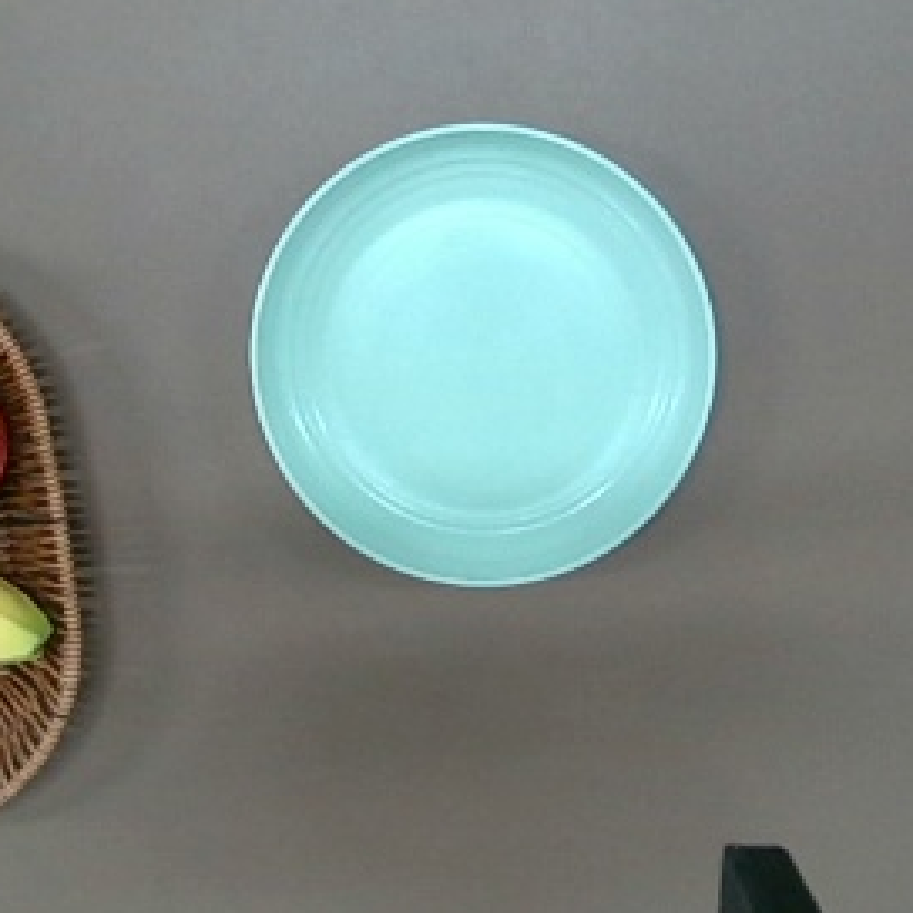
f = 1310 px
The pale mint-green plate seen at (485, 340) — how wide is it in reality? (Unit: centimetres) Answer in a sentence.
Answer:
The physical width of the pale mint-green plate seen at (485, 340) comes out to 19.5 cm.
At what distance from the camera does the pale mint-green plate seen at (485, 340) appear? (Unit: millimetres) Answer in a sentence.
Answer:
The distance between the lens and the pale mint-green plate seen at (485, 340) is 569 mm.
